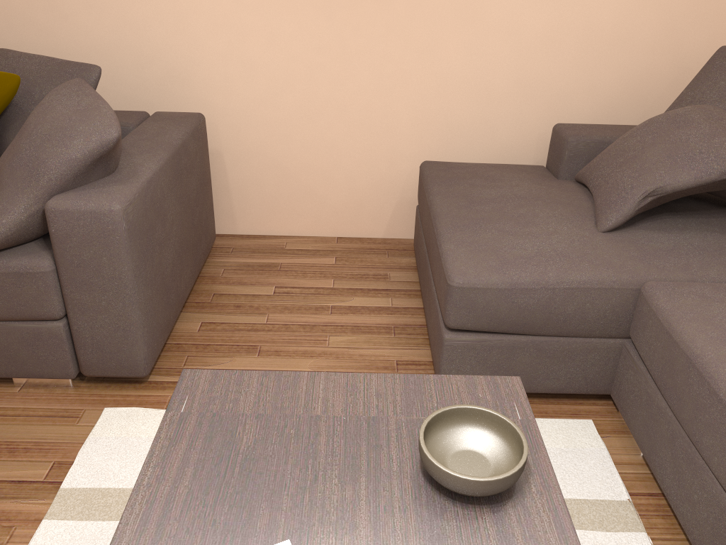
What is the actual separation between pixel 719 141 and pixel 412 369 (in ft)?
4.66

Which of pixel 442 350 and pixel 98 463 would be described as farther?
pixel 442 350

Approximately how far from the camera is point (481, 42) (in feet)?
10.4

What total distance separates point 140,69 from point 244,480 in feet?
8.53

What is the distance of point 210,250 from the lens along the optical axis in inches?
136

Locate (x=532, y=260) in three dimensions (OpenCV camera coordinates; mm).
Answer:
(592, -41, 2200)

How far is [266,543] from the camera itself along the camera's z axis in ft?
3.74

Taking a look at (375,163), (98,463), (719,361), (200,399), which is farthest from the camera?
(375,163)

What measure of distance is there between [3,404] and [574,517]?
201 cm

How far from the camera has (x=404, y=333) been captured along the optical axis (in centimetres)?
278

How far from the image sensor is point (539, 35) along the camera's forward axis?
315 cm

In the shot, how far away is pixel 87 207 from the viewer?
2.03 metres

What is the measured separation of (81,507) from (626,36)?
313 centimetres

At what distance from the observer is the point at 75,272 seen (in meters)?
2.13

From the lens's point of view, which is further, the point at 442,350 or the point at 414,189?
the point at 414,189

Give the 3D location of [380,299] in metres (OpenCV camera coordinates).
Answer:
(0.08, 0.13, 3.03)

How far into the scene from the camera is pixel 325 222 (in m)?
3.62

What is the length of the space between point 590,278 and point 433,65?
1.58 meters

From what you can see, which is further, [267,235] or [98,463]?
[267,235]

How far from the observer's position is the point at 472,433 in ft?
4.50

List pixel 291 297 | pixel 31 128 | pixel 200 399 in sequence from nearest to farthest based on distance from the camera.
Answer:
pixel 200 399 → pixel 31 128 → pixel 291 297

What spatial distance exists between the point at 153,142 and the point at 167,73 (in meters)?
0.78

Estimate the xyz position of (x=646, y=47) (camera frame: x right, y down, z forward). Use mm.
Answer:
(1434, -1133, 3175)
